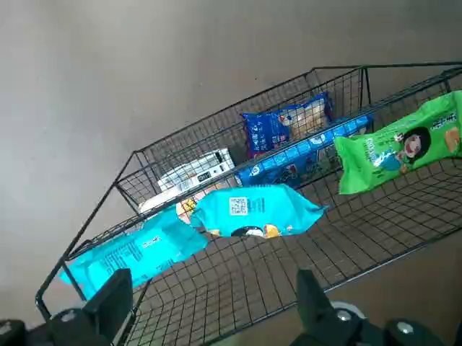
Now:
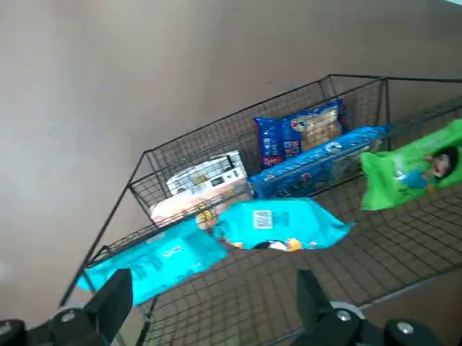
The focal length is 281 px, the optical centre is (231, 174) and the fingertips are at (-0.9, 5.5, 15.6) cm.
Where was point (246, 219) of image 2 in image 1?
[222, 206]
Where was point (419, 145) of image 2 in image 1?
[392, 127]
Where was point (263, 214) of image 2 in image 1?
[239, 201]
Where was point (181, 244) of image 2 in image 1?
[160, 233]
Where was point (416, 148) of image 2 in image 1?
[388, 130]
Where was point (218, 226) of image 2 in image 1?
[194, 215]
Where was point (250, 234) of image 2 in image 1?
[226, 221]
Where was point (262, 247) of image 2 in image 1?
[239, 234]
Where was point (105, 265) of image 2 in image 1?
[87, 258]
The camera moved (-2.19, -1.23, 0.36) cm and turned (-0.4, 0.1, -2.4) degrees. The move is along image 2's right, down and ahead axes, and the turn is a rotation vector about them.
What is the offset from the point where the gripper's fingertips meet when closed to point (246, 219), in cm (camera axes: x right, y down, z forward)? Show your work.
Same point in image 1: (222, 206)
Lens distortion: small
Corrected for the turn = (222, 206) rotated by (0.4, -0.1, 2.4) degrees = (220, 204)
Shift in x = 220 - 246 = -26 px
Pixels from centre = 220 - 231 = -11 px
Depth = (focal length · move right - pixels from centre · move ahead) / shift = (281 · (-2.19) - (-11) · 0.36) / (-26) = (-615.39 - (-3.96)) / (-26) = -611.43 / (-26) = 23.5 cm
Right of the camera = (x - centre x) · depth / focal length = (246 - 231) · 23.5 / 281 = 1.3 cm
Down from the camera = (y - centre y) · depth / focal length = (219 - 174) · 23.5 / 281 = 3.8 cm
Offset = (right, down, depth) - fingertips = (1.3, 3.8, 23.5) - (-0.9, 5.5, 15.6) = (2.2, -1.7, 7.9) cm
Between the fingers? no
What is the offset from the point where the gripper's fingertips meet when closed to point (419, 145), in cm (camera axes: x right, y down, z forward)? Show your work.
Same point in image 1: (392, 127)
Lens distortion: small
Corrected for the turn = (392, 127) rotated by (0.4, -0.1, 2.4) degrees = (393, 132)
Shift in x = 393 - 419 = -26 px
Pixels from centre = 393 - 231 = 162 px
Depth = (focal length · move right - pixels from centre · move ahead) / shift = (281 · (-2.19) - 162 · 0.36) / (-26) = (-615.39 - 58.32) / (-26) = -673.71 / (-26) = 25.9 cm
Right of the camera ≈ 17.5 cm
Down from the camera ≈ -2.6 cm
Offset = (right, down, depth) - fingertips = (17.5, -2.6, 25.9) - (-0.9, 5.5, 15.6) = (18.4, -8.1, 10.3) cm
Between the fingers? no
